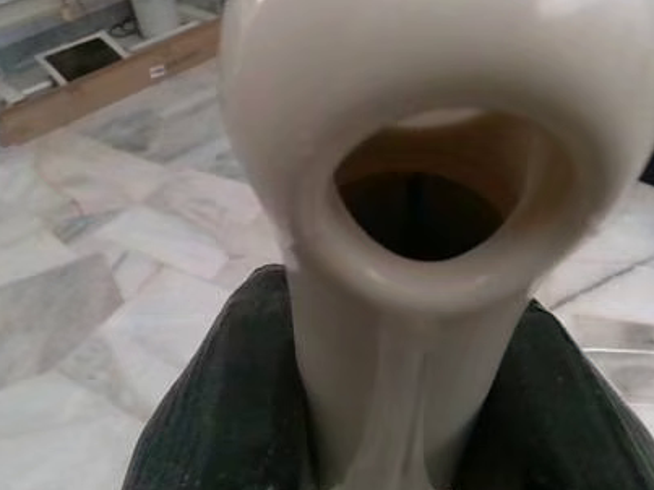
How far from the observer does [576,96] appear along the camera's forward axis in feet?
0.244

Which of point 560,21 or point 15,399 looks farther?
point 15,399

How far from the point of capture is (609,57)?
73 millimetres

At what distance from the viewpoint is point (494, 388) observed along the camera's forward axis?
0.234 feet

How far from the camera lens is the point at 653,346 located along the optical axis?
984mm

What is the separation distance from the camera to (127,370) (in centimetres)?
108.3

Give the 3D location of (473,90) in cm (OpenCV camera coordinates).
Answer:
(1.6, -1.7, 7.4)

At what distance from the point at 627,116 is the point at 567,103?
0.010m

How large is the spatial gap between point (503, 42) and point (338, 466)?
0.050 meters

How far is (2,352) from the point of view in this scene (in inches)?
45.20

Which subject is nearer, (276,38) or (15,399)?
(276,38)

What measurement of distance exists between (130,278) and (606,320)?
2.763 feet

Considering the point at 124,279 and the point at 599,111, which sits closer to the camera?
the point at 599,111

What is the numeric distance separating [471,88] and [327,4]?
0.061 ft

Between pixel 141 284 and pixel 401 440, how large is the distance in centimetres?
122.0

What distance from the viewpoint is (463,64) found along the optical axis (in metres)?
0.072

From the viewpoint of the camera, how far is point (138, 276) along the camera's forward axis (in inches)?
49.46

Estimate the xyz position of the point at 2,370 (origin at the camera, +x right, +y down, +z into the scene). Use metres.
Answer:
(-0.552, 0.213, 1.115)

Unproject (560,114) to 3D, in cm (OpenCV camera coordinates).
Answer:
(2.7, -1.5, 7.6)

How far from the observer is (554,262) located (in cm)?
7.7

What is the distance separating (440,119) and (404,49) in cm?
1.9
